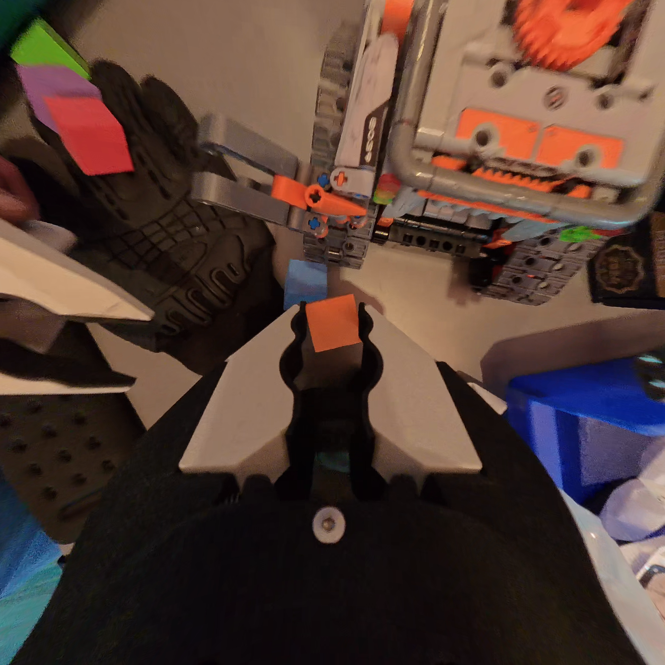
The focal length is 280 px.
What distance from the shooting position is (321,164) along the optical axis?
131 millimetres

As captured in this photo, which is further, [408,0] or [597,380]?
[597,380]

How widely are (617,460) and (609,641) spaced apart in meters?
0.25

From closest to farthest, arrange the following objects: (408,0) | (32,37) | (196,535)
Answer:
(196,535) → (408,0) → (32,37)

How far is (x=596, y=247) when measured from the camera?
0.14m

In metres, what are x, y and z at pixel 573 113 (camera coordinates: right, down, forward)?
(0.072, -0.065, 0.083)

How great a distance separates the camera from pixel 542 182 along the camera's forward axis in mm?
94

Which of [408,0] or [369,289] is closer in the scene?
[408,0]

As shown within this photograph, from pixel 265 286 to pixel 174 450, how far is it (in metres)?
0.15

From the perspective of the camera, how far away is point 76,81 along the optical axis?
159 mm

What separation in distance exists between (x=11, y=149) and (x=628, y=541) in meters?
0.50

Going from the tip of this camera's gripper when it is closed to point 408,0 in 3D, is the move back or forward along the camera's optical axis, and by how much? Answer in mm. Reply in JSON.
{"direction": "back", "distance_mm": 73}

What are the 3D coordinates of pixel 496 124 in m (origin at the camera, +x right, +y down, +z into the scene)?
(0.050, -0.063, 0.085)

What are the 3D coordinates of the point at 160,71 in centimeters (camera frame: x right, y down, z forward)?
(-11.7, -17.7, 18.9)

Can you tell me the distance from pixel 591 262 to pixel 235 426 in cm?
25.0

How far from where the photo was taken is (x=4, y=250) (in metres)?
0.09

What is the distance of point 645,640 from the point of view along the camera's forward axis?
0.11 meters

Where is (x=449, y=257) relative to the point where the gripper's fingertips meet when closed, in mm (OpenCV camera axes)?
(84, -40, 50)

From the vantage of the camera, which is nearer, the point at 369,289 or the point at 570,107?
the point at 570,107

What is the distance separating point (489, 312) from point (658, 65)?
142 millimetres

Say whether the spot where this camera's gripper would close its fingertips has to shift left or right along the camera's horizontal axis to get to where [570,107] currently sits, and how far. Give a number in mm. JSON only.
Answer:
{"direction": "right", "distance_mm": 70}

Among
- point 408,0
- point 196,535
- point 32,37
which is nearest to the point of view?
point 196,535

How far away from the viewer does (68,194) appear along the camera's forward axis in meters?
0.19

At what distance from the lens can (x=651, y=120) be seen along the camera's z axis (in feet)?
0.27

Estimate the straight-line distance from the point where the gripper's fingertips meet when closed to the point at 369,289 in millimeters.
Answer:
64

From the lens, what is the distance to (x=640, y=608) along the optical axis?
4.57 inches

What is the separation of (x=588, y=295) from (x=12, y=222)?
0.33 metres
